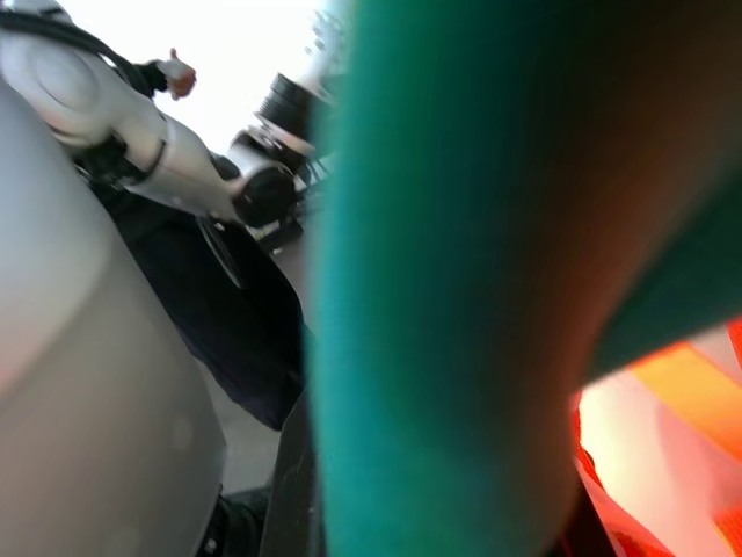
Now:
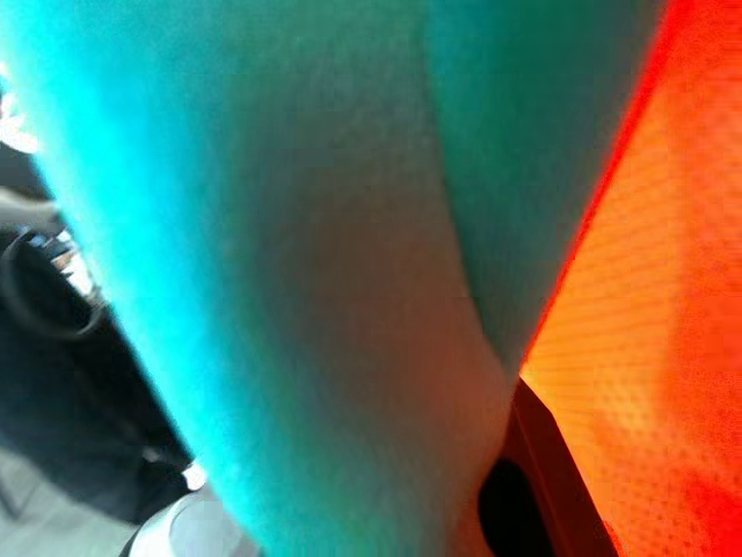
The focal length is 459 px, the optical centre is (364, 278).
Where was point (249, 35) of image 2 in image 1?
out of view
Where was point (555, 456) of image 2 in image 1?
on the gripper
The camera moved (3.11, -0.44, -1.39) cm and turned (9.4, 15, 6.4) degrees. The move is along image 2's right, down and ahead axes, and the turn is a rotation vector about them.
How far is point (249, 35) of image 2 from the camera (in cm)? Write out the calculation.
In image 1: out of view, so can't triangulate
Estimated depth: about 4.5 cm
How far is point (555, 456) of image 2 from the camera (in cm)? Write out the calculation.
In image 1: it moves with the camera, so can't triangulate
Estimated depth: about 6.6 cm
